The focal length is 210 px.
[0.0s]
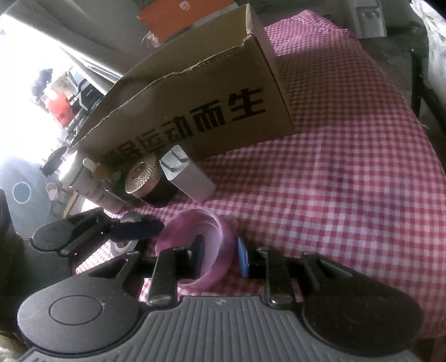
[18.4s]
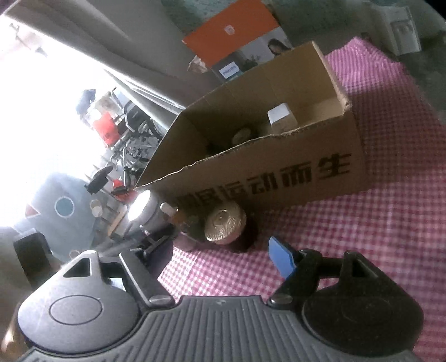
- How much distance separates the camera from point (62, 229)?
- 158.0 cm, roughly.
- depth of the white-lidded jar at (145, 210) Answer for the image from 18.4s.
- Depth: 25.7 cm.
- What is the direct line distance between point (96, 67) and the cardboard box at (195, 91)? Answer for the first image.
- ~128.2 cm
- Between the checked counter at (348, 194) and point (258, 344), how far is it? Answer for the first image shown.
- It comes to 13.7 cm.
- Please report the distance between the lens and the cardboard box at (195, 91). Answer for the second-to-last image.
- 16.5 cm from the camera.
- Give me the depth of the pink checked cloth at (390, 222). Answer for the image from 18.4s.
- It's about 15.2 cm away.
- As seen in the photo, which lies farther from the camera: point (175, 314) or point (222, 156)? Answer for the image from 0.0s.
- point (222, 156)
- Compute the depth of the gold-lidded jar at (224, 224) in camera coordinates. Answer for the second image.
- It's 23.8 cm away.
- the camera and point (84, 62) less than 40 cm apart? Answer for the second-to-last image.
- nope
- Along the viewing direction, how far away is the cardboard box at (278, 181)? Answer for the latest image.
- I'd say 20.4 cm.
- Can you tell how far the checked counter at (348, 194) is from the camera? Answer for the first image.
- 13.9 cm from the camera.
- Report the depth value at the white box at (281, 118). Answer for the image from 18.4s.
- It's roughly 31.9 cm from the lens.
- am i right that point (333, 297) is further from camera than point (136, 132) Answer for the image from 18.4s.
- nope
